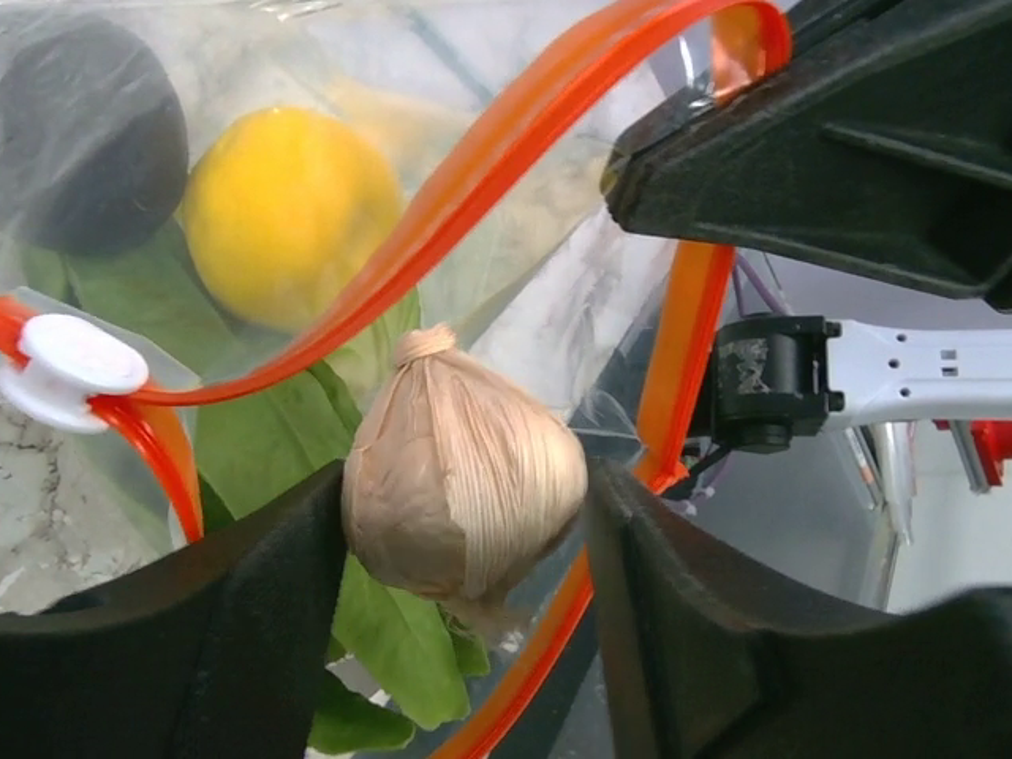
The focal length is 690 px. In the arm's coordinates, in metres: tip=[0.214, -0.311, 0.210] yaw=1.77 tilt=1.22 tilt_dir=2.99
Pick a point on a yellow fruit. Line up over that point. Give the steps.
Yellow fruit: at (291, 214)
Spot straight below the gripper: (467, 473)
Offset right in the image ≈ -0.012 m
Offset up in the image ≈ 0.080 m
Image right, in the arm's axes = (cos(yaw), sin(yaw)) = (cos(1.77), sin(1.77)) = (-0.198, 0.980)
Image up, in the arm's axes = (-sin(yaw), cos(yaw)) = (-0.980, -0.198)
Move = offset right · image right + offset up · image up = -0.012 · (-0.198, 0.980) + 0.080 · (-0.980, -0.198) = (-0.076, -0.028) m
New position = tip + move = (0.214, -0.311) + (-0.076, -0.028) = (0.138, -0.339) m
Distance to move = √((-0.076)² + (-0.028)²) = 0.081 m
Lined up before the move (within 0.02 m)? 0.081 ≥ 0.02, so no
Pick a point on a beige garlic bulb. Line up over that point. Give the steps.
Beige garlic bulb: at (457, 475)
Spot straight below the gripper: (467, 473)
Offset right in the image ≈ -0.021 m
Offset up in the image ≈ -0.003 m
Image right, in the arm's axes = (cos(yaw), sin(yaw)) = (cos(1.77), sin(1.77)) = (-0.198, 0.980)
Image up, in the arm's axes = (-sin(yaw), cos(yaw)) = (-0.980, -0.198)
Move = offset right · image right + offset up · image up = -0.021 · (-0.198, 0.980) + (-0.003) · (-0.980, -0.198) = (0.007, -0.020) m
New position = tip + move = (0.214, -0.311) + (0.007, -0.020) = (0.221, -0.331) m
Distance to move = √(0.007² + (-0.020)²) = 0.021 m
Lined up before the move (within 0.02 m)? 0.021 ≥ 0.02, so no
